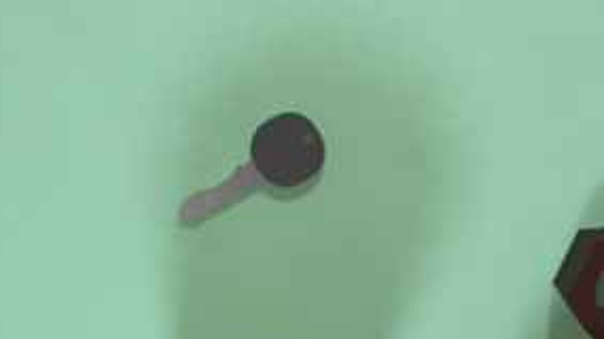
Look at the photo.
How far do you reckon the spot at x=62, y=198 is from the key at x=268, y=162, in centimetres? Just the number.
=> 7.7
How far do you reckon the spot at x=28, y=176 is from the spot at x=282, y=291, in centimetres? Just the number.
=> 10.2
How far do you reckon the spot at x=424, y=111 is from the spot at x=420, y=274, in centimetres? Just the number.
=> 6.1
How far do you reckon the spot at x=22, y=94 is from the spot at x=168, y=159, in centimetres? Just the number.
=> 5.7
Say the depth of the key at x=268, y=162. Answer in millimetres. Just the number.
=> 318
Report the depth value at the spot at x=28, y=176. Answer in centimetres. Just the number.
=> 32.3
